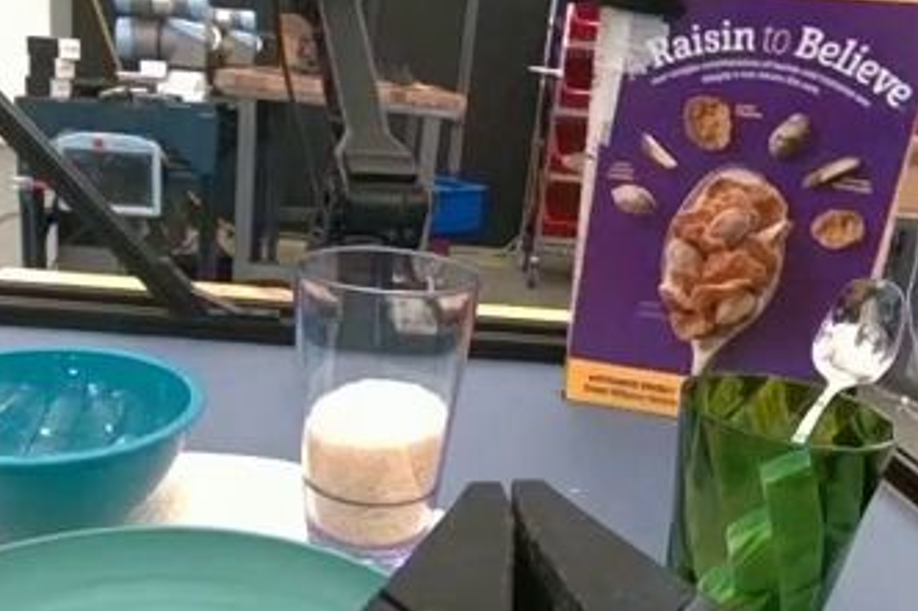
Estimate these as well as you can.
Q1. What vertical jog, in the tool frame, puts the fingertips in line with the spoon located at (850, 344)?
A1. Down 0.077 m.

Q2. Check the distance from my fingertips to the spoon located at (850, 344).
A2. 0.341 m.

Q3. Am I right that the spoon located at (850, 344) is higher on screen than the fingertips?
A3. Yes.

